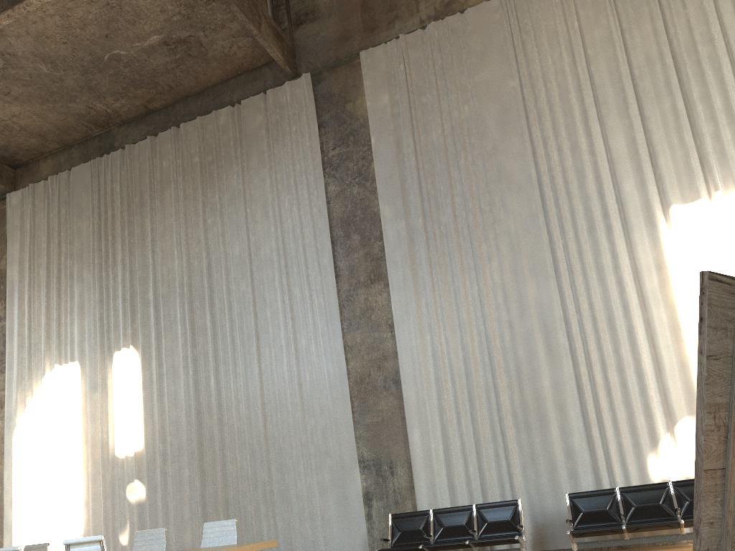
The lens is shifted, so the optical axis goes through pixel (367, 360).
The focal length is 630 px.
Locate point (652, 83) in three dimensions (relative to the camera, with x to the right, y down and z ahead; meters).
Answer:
(4.08, -3.98, 9.04)

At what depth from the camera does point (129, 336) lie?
39.6ft

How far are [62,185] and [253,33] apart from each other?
573 cm

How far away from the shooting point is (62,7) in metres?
10.2

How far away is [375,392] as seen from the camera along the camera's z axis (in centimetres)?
1010

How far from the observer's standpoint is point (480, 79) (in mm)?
10088

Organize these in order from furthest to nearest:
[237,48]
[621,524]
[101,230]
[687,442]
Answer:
[101,230] → [237,48] → [687,442] → [621,524]

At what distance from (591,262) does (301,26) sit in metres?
7.19

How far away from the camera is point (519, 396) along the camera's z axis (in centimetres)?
907

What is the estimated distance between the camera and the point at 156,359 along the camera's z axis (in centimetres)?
1168

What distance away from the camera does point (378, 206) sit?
10614 millimetres

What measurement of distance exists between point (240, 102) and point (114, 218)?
136 inches

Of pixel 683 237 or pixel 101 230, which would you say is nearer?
pixel 683 237

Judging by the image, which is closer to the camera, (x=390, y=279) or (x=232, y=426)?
(x=390, y=279)

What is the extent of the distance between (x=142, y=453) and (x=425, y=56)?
8.55 metres

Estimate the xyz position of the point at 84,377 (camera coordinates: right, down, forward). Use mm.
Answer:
(-5540, 332, 12341)

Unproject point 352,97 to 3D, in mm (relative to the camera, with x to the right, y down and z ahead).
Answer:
(-260, -4666, 11163)

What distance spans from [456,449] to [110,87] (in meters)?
9.50

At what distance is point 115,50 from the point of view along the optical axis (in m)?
11.2

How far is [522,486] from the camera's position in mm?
8869

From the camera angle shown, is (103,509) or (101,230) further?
(101,230)

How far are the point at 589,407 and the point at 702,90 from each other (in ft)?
15.4

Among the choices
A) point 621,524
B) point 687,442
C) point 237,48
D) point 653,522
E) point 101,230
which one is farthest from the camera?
point 101,230
